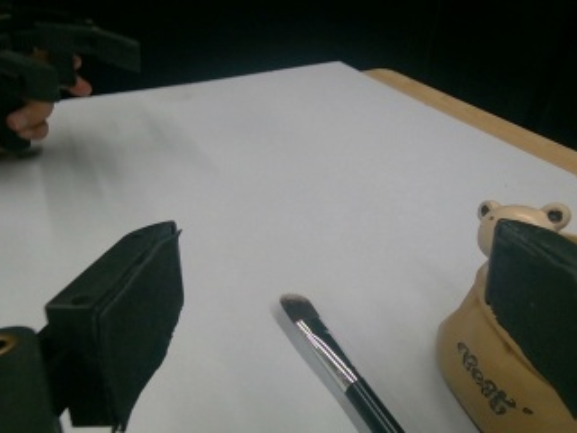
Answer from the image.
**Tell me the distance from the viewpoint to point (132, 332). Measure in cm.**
7.1 centimeters

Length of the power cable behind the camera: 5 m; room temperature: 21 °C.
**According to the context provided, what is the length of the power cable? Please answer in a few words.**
5 m

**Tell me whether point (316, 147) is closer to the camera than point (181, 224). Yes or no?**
no

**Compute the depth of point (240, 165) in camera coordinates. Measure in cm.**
37.3 centimeters

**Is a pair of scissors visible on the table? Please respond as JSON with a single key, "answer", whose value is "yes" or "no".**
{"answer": "no"}

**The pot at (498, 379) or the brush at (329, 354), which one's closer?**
the pot

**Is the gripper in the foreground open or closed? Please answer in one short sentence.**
The gripper is open.

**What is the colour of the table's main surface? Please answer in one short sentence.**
The table's main surface is white.

